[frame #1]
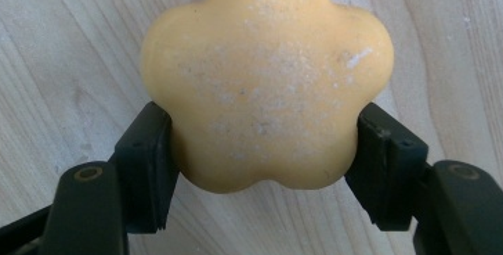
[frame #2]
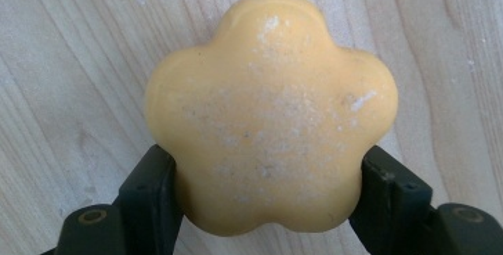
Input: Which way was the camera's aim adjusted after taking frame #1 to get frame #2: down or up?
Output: up
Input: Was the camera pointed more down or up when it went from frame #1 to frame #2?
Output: up
